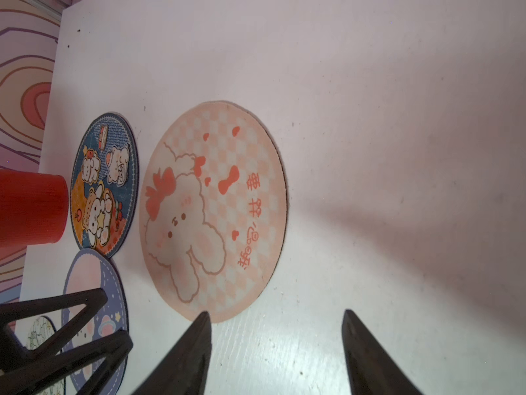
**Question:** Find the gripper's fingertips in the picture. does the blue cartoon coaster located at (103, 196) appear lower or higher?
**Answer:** Higher

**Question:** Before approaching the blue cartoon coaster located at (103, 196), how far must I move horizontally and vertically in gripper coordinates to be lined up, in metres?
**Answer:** left by 0.233; down by 0.042

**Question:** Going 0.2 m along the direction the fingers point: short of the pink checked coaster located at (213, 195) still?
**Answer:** No

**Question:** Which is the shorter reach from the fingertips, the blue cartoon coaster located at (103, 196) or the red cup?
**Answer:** blue cartoon coaster

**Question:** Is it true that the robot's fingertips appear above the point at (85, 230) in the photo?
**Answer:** No

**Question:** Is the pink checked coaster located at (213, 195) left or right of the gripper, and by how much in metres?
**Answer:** left by 0.059

